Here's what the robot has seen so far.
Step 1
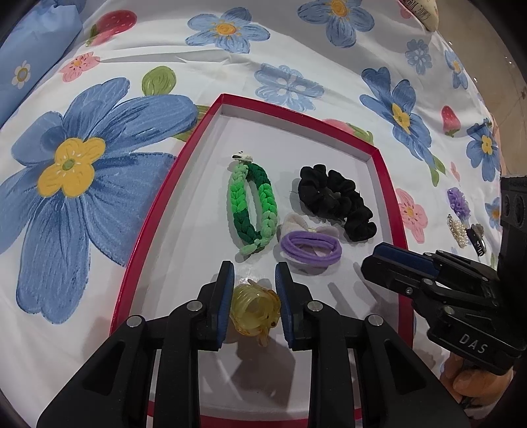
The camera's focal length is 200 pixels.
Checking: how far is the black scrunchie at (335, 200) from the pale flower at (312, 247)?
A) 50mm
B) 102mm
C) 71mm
A) 50mm

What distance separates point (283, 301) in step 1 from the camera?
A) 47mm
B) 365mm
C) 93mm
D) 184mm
C) 93mm

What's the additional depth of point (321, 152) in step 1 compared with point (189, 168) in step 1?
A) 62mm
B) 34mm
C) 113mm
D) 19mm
A) 62mm

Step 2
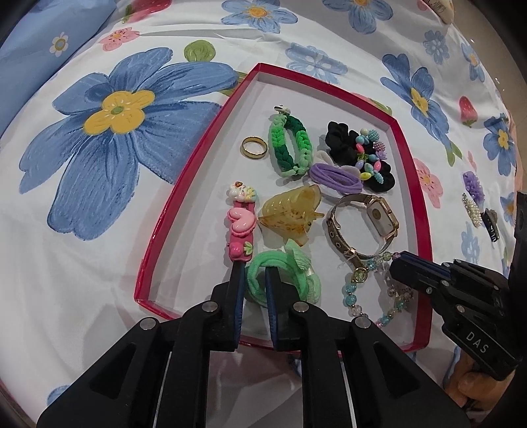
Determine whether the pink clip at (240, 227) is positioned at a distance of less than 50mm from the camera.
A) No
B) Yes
A) No

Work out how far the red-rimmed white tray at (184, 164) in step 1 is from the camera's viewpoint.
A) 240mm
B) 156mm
B) 156mm

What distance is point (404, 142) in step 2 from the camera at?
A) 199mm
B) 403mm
A) 199mm

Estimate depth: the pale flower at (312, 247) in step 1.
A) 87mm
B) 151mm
B) 151mm

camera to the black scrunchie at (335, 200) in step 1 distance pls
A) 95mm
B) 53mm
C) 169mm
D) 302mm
C) 169mm

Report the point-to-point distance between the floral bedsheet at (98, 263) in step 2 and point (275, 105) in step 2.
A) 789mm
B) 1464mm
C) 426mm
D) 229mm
D) 229mm

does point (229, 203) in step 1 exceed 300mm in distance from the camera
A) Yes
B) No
B) No

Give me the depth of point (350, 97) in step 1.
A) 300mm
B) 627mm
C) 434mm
A) 300mm

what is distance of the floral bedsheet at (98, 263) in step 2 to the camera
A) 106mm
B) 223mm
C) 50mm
A) 106mm

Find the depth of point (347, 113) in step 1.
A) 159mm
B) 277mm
B) 277mm

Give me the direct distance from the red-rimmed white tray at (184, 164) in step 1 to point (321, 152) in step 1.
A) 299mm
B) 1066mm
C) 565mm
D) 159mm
D) 159mm

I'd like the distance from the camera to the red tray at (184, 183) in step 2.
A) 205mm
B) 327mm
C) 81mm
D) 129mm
D) 129mm

